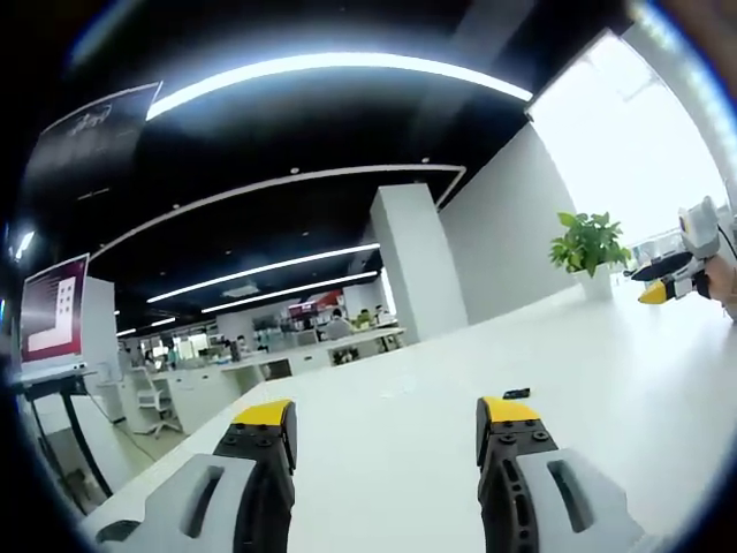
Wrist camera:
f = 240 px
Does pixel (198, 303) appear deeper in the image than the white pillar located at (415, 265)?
yes
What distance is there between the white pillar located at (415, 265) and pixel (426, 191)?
1.0 meters
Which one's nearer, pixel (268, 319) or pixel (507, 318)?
pixel (507, 318)
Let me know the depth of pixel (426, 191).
2.9 meters
